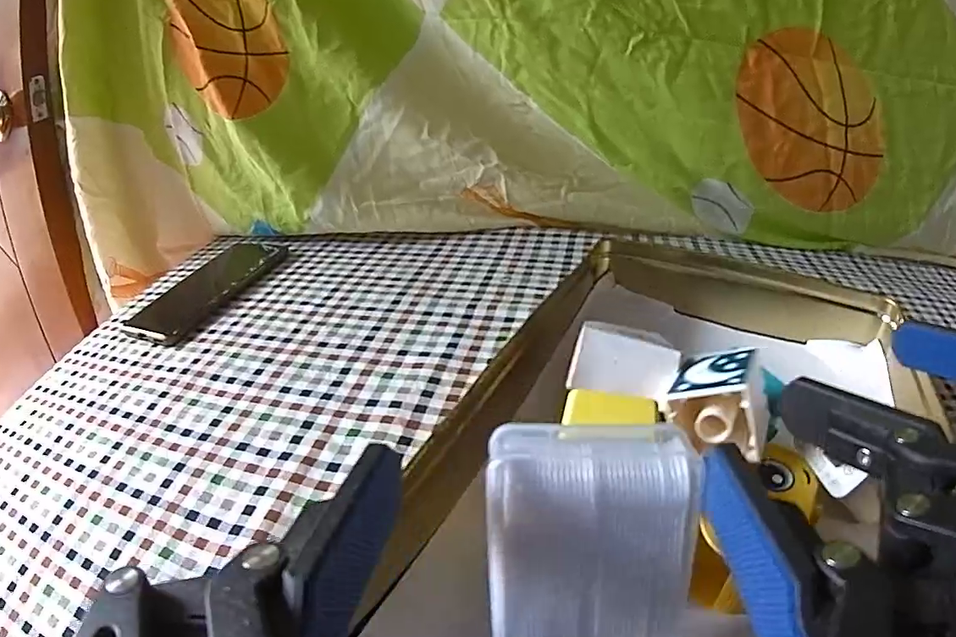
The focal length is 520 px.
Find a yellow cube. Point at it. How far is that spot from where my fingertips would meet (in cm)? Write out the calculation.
Where the fingertips would meet: pixel (548, 452), depth ≈ 13.1 cm
Yellow cube: pixel (605, 409), depth ≈ 15.7 cm
Forward = object depth − fingertip depth = 15.7 − 13.1 = 2.6 cm
Right of the fingertips ≈ 1.7 cm
Down from the fingertips ≈ -0.7 cm
Total distance = √(forward² + right² + down²) = √(2.6² + 1.7² + (-0.7)²) = 3.2 cm
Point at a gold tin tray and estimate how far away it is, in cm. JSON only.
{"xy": [708, 287], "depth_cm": 31.5}
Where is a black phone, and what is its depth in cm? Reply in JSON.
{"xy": [181, 310], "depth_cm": 32.5}
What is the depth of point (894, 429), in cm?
10.4
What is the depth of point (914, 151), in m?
0.38
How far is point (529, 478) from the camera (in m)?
0.11
